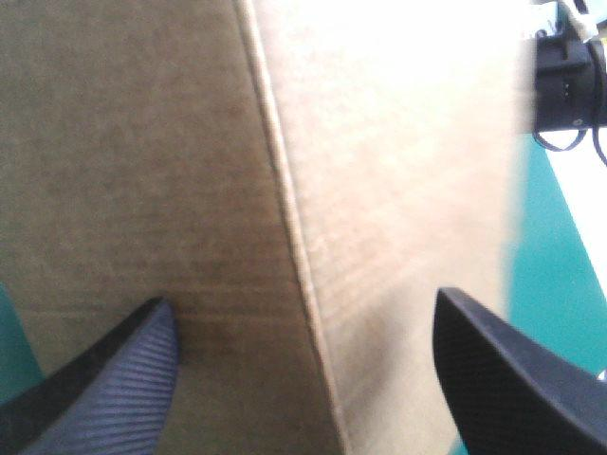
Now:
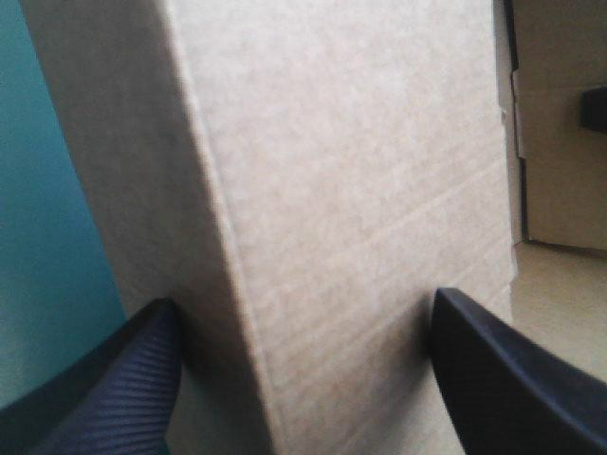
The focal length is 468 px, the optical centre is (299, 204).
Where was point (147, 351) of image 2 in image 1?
on the gripper
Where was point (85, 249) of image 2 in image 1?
out of view
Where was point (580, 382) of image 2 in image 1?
on the gripper
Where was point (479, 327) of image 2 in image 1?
on the gripper
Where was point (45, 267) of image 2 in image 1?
out of view
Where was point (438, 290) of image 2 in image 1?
on the gripper
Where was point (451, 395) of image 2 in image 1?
on the gripper
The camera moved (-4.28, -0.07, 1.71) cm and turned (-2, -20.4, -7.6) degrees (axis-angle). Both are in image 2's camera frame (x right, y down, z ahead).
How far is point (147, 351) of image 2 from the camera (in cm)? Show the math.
Same point in image 1: it moves with the camera, so can't triangulate
Estimated depth ≈ 9.7 cm
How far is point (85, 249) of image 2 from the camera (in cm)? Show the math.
Same point in image 1: out of view, so can't triangulate
Estimated depth ≈ 33.4 cm
